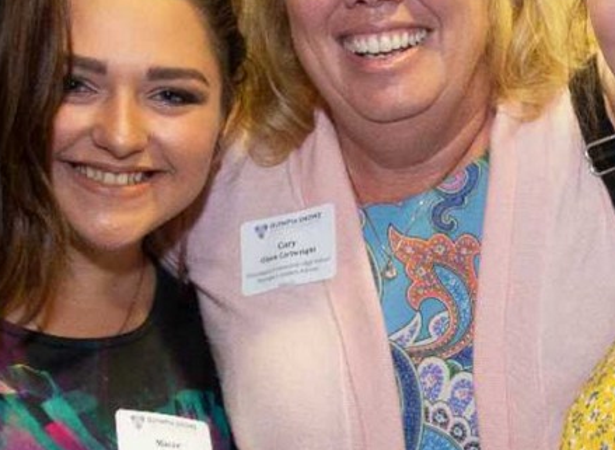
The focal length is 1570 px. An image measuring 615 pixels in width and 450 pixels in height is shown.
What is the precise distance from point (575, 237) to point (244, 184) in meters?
0.57

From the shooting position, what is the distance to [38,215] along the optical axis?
2327 millimetres

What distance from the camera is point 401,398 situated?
2396 mm

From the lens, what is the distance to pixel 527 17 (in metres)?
2.57

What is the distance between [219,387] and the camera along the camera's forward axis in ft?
8.34

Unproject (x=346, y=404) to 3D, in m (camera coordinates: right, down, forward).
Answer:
(0.06, 0.27, 2.38)

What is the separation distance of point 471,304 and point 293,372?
0.29 meters

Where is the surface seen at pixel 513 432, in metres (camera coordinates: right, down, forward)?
(0.30, 0.30, 2.31)

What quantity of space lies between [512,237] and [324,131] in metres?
0.40

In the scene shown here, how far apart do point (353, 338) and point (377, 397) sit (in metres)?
0.10

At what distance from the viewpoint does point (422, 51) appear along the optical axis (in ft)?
8.01

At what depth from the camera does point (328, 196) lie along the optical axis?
2.52m

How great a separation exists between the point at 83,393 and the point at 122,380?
0.07m

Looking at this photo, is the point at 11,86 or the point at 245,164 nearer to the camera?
the point at 11,86

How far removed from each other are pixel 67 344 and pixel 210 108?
42cm

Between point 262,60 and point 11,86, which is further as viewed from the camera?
point 262,60

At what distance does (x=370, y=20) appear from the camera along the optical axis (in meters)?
2.42

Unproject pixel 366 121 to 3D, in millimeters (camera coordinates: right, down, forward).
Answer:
(94, -166, 2515)

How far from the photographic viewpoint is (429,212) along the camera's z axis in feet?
8.24

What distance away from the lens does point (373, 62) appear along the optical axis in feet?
7.96
